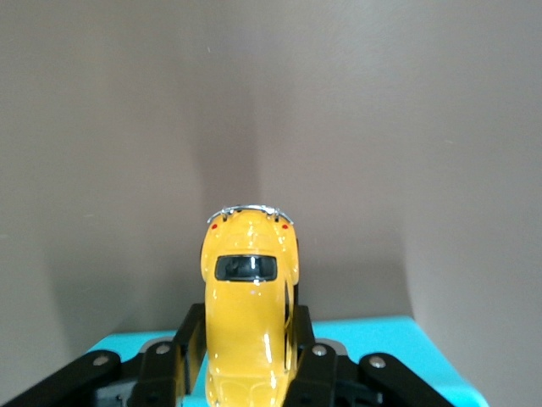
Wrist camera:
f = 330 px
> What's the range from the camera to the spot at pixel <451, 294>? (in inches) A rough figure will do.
Close to 11 inches.
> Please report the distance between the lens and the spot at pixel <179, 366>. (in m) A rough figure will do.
About 0.11 metres from the camera.
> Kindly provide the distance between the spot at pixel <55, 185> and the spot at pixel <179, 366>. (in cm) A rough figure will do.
The distance is about 26 centimetres.
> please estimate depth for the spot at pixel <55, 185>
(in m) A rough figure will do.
Roughly 0.30 metres from the viewpoint.
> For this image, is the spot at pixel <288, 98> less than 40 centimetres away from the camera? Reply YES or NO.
YES.
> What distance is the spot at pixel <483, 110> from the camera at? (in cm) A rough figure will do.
Somewhere near 26 centimetres.
